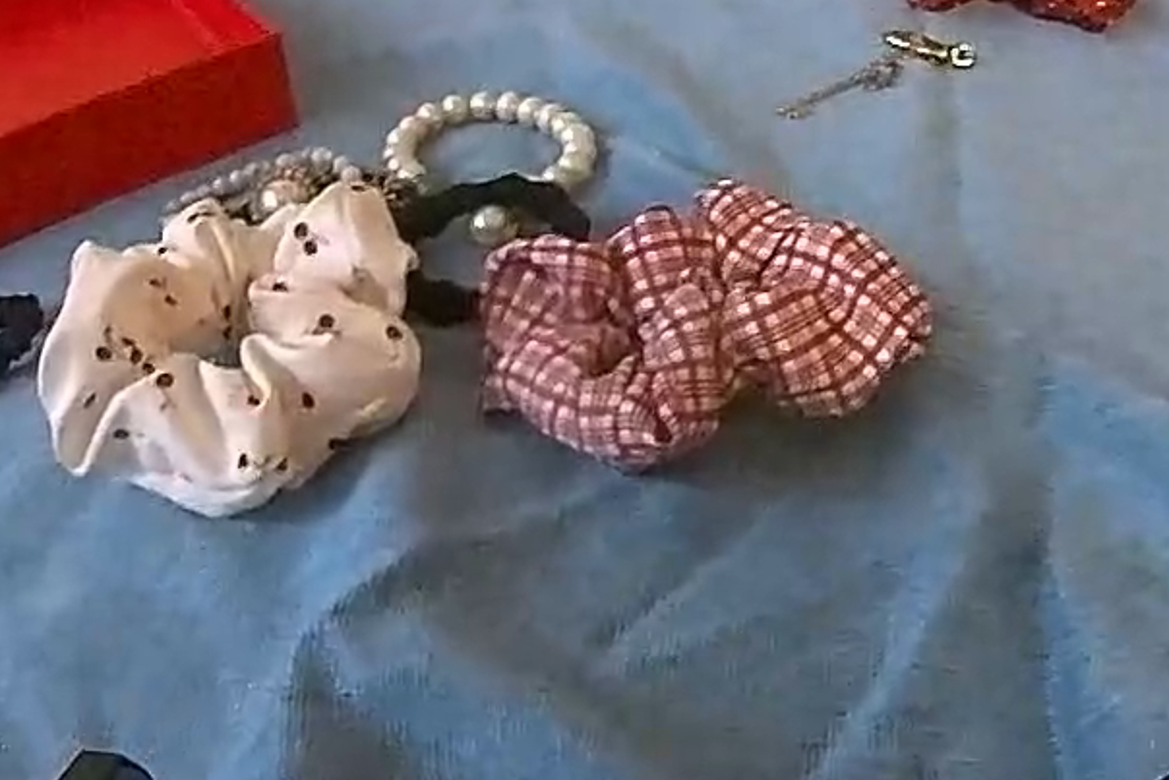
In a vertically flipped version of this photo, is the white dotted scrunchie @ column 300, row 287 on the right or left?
left
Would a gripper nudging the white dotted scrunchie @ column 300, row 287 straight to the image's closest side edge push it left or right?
left
